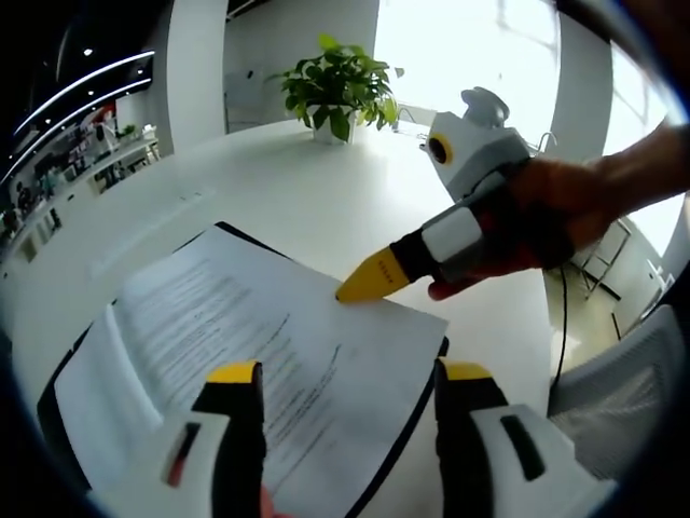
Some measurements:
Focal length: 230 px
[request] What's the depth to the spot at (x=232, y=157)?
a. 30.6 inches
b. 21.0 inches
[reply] b
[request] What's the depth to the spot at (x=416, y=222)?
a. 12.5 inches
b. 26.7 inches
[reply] a
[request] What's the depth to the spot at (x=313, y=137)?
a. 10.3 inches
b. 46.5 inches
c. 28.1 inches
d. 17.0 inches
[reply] c
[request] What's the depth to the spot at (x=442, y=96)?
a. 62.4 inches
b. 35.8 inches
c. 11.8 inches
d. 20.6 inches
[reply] a
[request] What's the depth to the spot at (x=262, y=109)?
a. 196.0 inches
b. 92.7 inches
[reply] b
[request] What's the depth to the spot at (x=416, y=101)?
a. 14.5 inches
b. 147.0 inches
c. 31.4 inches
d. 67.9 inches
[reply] d
